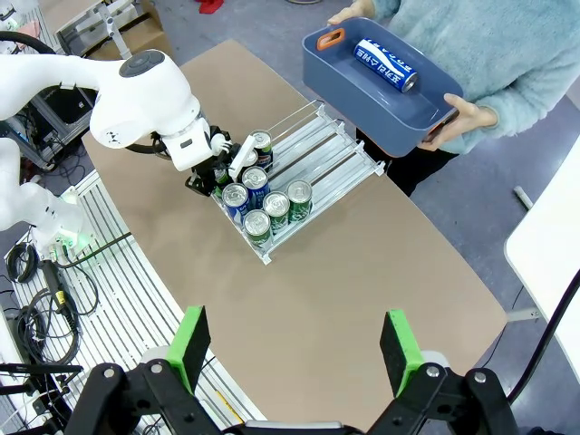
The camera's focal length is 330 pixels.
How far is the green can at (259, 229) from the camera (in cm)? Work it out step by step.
Real size ≈ 4.8 cm
Endpoints: (244, 231), (270, 228)
Apparent size = √((270 − 244)² + (231 − 228)²) = 26 px
Depth = focal length × real size ÷ apparent size = 330 × 4.8 ÷ 26 = 60.9 cm
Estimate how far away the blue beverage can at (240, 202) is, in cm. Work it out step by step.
Real size ≈ 4.7 cm
Endpoints: (227, 209), (248, 198)
Apparent size = √((248 − 227)² + (209 − 198)²) = 24 px
Depth = focal length × real size ÷ apparent size = 330 × 4.7 ÷ 24 = 64.6 cm
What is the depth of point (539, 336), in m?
1.483
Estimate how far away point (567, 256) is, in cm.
73.7
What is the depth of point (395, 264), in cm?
73.1
